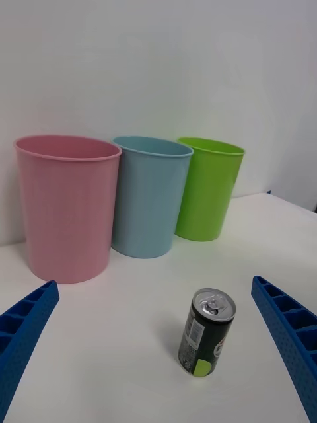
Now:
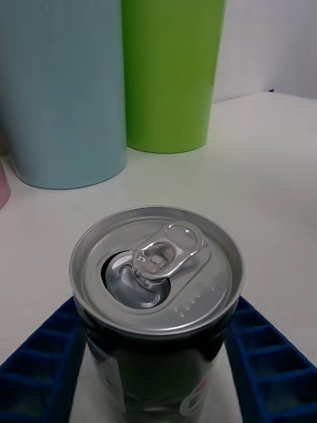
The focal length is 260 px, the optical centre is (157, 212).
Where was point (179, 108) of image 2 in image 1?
[208, 218]
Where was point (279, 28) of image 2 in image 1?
[275, 154]
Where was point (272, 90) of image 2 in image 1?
[269, 192]
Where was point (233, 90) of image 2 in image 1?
[241, 192]
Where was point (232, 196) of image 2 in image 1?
[235, 276]
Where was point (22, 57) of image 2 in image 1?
[142, 199]
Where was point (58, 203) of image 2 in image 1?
[139, 268]
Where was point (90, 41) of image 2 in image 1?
[173, 193]
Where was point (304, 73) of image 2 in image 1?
[295, 179]
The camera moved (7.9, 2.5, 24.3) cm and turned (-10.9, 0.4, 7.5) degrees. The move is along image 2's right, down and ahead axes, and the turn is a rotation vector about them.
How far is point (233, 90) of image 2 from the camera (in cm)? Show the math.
Same point in image 1: (241, 192)
Lens distortion: small
Corrected for the turn = (241, 192) rotated by (10.9, -0.4, -7.5) degrees = (235, 130)
Disparity in y = 130 - 90 = 40 px
Pixels from centre = 130 - 212 = -82 px
Depth = (focal length × move down - pixels from centre × move ahead) / disparity = (260 × 2.5 - (-82) × 24.3) / 40 = (650 - (-1992.6)) / 40 = 2642.6 / 40 = 66.1 cm
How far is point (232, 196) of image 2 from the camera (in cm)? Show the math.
Same point in image 1: (235, 276)
Lens distortion: small
Corrected for the turn = (235, 276) rotated by (10.9, -0.4, -7.5) degrees = (235, 215)
Disparity in y = 215 - 196 = 19 px
Pixels from centre = 215 - 212 = 3 px
Depth = (focal length × move down - pixels from centre × move ahead) / disparity = (260 × 2.5 - 3 × 24.3) / 19 = (650 - 72.9) / 19 = 577.1 / 19 = 30.4 cm
